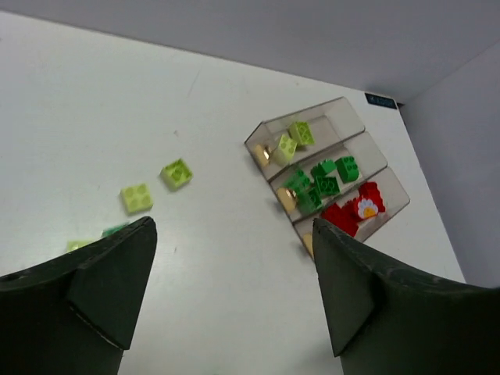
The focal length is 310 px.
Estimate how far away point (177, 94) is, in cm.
49.3
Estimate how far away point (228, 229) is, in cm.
44.6
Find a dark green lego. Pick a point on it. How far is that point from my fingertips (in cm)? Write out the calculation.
Where the fingertips would meet: pixel (233, 224), depth ~ 14.9 cm
Dark green lego: pixel (346, 164), depth ~ 57.8 cm
Forward = object depth - fingertip depth = 57.8 - 14.9 = 42.9 cm
Right of the fingertips ~ 19.8 cm
Down from the fingertips ~ -6.6 cm
Total distance = sqrt(forward**2 + right**2 + down**2) = sqrt(42.9**2 + 19.8**2 + (-6.6)**2) = 47.7 cm
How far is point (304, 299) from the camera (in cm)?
45.9
